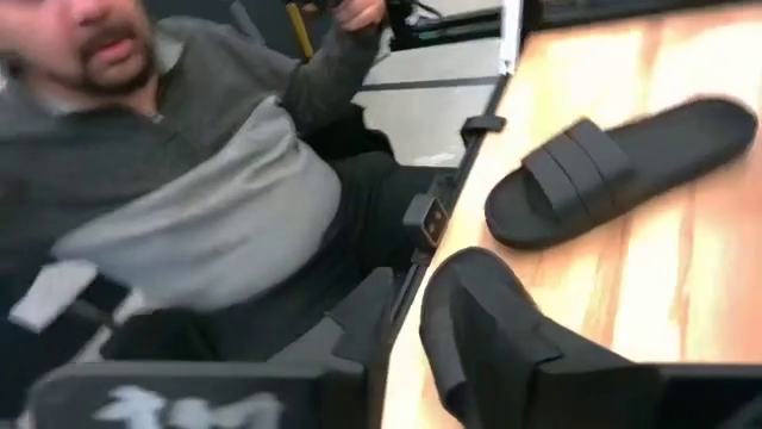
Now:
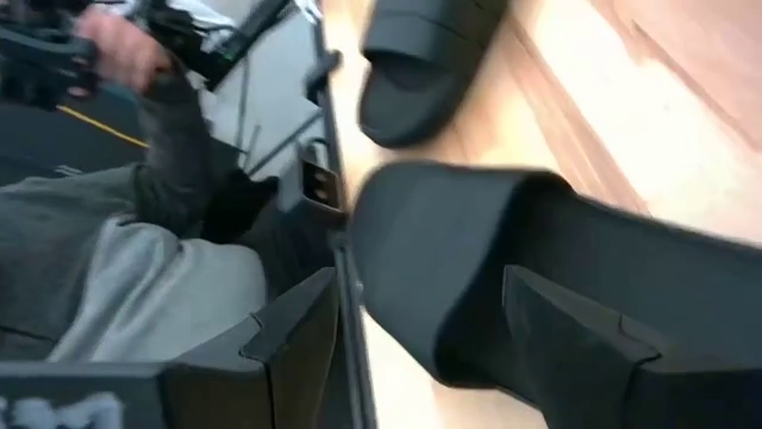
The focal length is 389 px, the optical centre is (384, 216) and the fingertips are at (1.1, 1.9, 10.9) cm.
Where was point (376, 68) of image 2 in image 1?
[521, 174]
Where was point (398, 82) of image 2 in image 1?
[529, 199]
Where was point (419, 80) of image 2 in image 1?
[543, 211]
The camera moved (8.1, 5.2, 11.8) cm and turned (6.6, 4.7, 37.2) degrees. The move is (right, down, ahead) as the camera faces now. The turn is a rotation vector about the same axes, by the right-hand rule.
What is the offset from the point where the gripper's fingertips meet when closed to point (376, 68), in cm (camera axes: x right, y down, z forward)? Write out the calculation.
Same point in image 1: (521, 174)
Lens distortion: small
Without the rotation = (521, 174) rotated by (-6.6, -4.7, -37.2) degrees = (449, 155)
Parallax in y = 155 - 68 = 87 px
Pixels from centre = 155 - 216 = -61 px
Depth = (focal length × move down - pixels from centre × move ahead) / parallax = (389 × 5.2 - (-61) × 11.8) / 87 = (2022.8 - (-719.8)) / 87 = 2742.6 / 87 = 31.5 cm
Right of the camera = (x - centre x) × depth / focal length = (376 - 384) × 31.5 / 389 = -0.6 cm
Down from the camera = (y - centre y) × depth / focal length = (68 - 216) × 31.5 / 389 = -12.0 cm
Offset = (right, down, depth) - fingertips = (-0.6, -12.0, 31.5) - (1.1, 1.9, 10.9) = (-1.7, -13.9, 20.6) cm
Between the fingers? no
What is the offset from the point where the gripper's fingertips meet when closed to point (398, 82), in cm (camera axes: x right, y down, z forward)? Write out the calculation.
Same point in image 1: (529, 199)
Lens distortion: small
Without the rotation = (529, 199) rotated by (-6.6, -4.7, -37.2) degrees = (470, 169)
Parallax in y = 169 - 82 = 87 px
Pixels from centre = 169 - 216 = -47 px
Depth = (focal length × move down - pixels from centre × move ahead) / parallax = (389 × 5.2 - (-47) × 11.8) / 87 = (2022.8 - (-554.6)) / 87 = 2577.4 / 87 = 29.6 cm
Right of the camera = (x - centre x) × depth / focal length = (398 - 384) × 29.6 / 389 = 1.1 cm
Down from the camera = (y - centre y) × depth / focal length = (82 - 216) × 29.6 / 389 = -10.2 cm
Offset = (right, down, depth) - fingertips = (1.1, -10.2, 29.6) - (1.1, 1.9, 10.9) = (0.0, -12.1, 18.7) cm
Between the fingers? no
